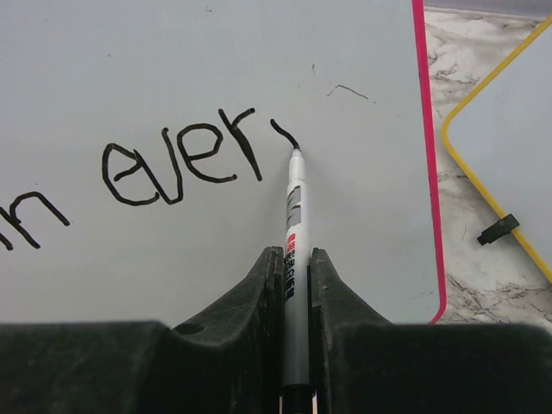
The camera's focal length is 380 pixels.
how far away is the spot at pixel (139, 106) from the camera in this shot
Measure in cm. 18 cm
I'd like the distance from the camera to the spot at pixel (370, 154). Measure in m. 0.21 m
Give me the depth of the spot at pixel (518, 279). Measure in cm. 33 cm
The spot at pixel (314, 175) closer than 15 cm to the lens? nope
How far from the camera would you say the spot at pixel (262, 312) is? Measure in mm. 87 mm
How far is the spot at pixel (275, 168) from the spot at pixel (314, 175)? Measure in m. 0.02 m
